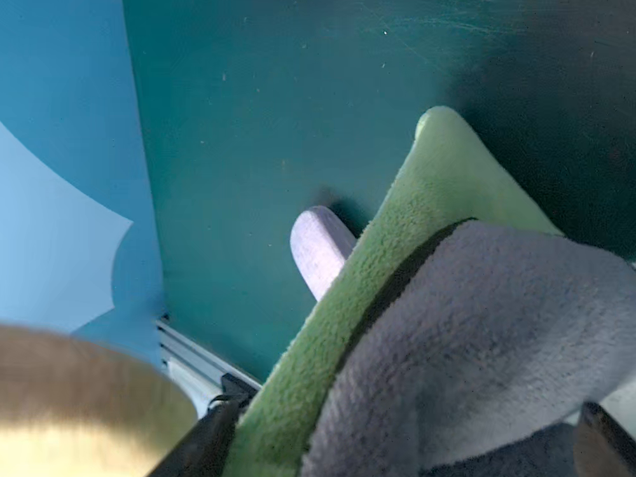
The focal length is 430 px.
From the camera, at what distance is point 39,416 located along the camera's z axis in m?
0.129

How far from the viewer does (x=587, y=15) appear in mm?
210

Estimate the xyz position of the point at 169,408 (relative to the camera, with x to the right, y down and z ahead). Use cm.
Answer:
(-4.1, 4.5, 13.7)

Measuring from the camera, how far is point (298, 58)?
1.292ft

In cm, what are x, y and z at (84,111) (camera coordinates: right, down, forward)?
(-34.7, -18.5, 71.5)

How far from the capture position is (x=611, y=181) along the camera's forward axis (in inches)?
8.63

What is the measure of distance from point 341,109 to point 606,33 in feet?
0.697

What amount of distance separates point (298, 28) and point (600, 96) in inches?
10.50

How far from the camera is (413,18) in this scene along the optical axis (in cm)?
29.5

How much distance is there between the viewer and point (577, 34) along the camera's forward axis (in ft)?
0.707

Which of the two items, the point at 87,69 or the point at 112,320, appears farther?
the point at 112,320

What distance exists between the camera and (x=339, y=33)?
1.151ft

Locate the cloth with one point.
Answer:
[479, 309]

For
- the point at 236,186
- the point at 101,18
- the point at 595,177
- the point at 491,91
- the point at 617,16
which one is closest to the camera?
the point at 617,16

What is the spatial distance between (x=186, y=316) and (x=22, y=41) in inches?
16.77

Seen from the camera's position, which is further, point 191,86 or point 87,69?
point 87,69

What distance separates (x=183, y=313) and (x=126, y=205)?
201 millimetres

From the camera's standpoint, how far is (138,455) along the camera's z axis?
0.434 ft
